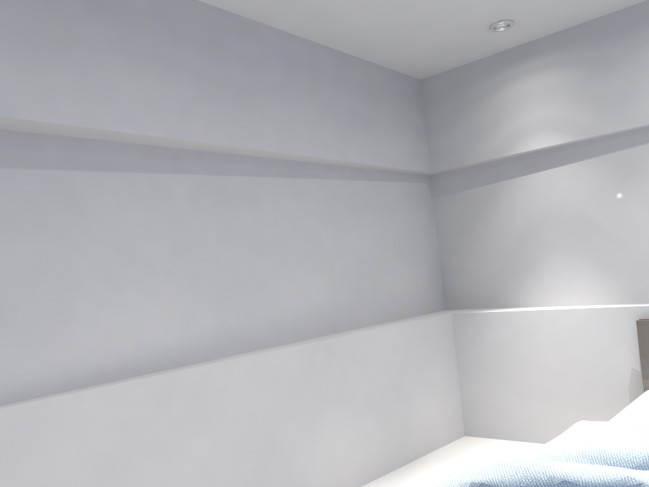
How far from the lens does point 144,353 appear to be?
2.63 metres

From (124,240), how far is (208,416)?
36.8 inches

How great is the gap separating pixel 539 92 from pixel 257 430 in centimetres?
288

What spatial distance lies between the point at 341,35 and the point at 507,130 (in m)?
1.40

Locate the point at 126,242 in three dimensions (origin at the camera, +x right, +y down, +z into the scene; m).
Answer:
(-0.93, 0.00, 2.63)

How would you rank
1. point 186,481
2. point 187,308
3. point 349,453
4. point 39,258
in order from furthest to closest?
point 349,453
point 187,308
point 186,481
point 39,258

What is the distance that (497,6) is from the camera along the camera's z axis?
130 inches

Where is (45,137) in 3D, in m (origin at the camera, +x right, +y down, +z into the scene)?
(-1.20, -0.46, 2.42)

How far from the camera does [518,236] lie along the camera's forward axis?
4094 millimetres

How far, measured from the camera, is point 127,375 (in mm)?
2560

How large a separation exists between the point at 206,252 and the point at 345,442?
1399 mm

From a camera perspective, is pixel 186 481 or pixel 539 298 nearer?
pixel 186 481

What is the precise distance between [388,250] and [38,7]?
2621mm

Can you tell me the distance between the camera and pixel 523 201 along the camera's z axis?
406 centimetres

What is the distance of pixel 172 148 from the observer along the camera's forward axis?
113 inches

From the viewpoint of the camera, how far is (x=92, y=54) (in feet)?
7.99

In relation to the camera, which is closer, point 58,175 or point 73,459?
point 73,459

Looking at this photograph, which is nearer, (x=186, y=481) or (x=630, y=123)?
(x=186, y=481)

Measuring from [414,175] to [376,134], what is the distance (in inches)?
25.1

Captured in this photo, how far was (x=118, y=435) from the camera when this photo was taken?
7.91 feet

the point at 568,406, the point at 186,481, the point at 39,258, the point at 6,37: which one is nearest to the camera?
the point at 6,37

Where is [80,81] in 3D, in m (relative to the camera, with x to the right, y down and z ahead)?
(-1.03, -0.69, 2.38)

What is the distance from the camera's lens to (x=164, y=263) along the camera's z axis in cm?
276
